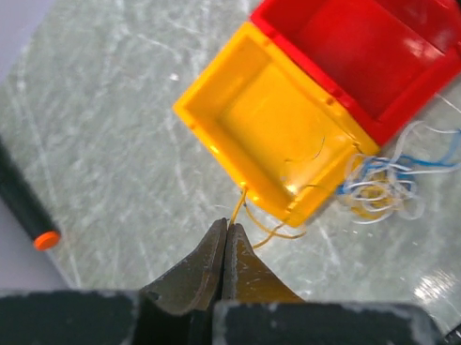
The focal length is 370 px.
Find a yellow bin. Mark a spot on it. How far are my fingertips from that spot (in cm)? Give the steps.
Where the fingertips would meet: at (230, 229), depth ≈ 14.9 cm
Yellow bin: at (282, 137), depth ≈ 42.7 cm
Ahead = object depth − fingertip depth = 42.7 − 14.9 = 27.8 cm
Right of the fingertips ≈ 4.9 cm
Down from the fingertips ≈ -7.4 cm
Total distance = √(ahead² + right² + down²) = √(27.8² + 4.9² + (-7.4)²) = 29.2 cm
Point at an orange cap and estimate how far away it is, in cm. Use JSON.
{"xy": [46, 240], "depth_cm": 53.3}
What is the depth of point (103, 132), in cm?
52.9
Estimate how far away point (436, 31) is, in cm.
34.2
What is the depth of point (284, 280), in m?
0.42
